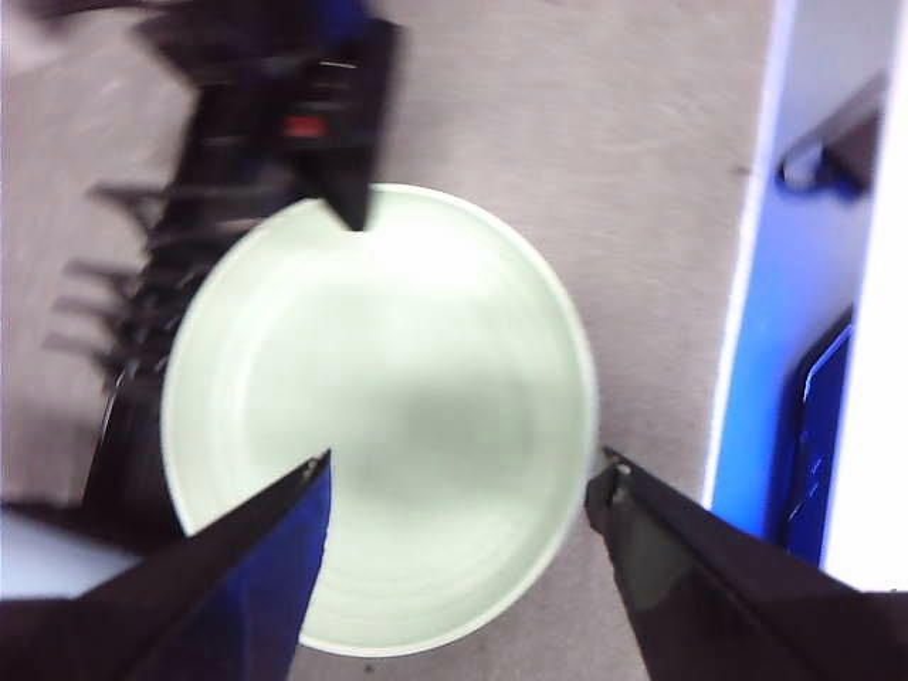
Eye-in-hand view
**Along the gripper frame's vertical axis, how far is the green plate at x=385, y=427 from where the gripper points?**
down 74 mm

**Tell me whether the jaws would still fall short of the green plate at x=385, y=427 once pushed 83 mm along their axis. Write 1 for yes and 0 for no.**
1

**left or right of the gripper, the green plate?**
left

